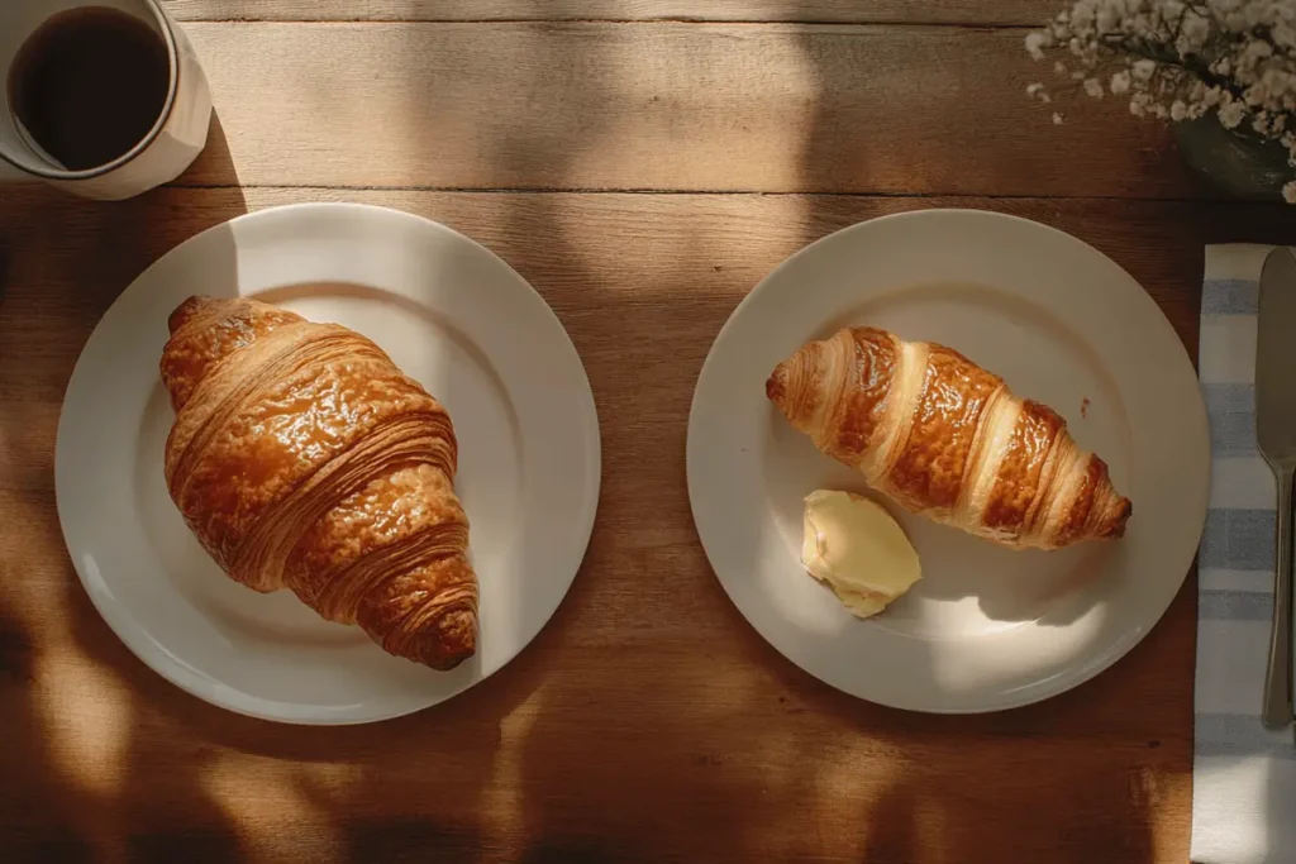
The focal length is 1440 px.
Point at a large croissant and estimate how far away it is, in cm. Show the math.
Location: (319, 473)
Endpoints: (179, 308), (470, 654)
Size in pixels = sqrt((470 - 179)^2 + (654 - 308)^2) = 452 px
True size ≈ 19.6 cm
Depth = focal length * true size / size in pixels = 1440 * 19.6 / 452 = 62.4 cm
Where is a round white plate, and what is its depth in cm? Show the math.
Location: (433, 347)
Endpoints: (87, 585), (570, 339)
Size in pixels = sqrt((570 - 87)^2 + (585 - 339)^2) = 542 px
True size ≈ 25.5 cm
Depth = focal length * true size / size in pixels = 1440 * 25.5 / 542 = 67.7 cm
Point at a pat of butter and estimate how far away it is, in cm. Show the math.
Location: (857, 550)
Endpoints: (809, 495), (897, 596)
Size in pixels = sqrt((897 - 809)^2 + (596 - 495)^2) = 134 px
True size ≈ 6.3 cm
Depth = focal length * true size / size in pixels = 1440 * 6.3 / 134 = 67.7 cm
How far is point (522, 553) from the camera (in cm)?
67.8
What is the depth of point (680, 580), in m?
0.690
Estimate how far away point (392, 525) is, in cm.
62.1
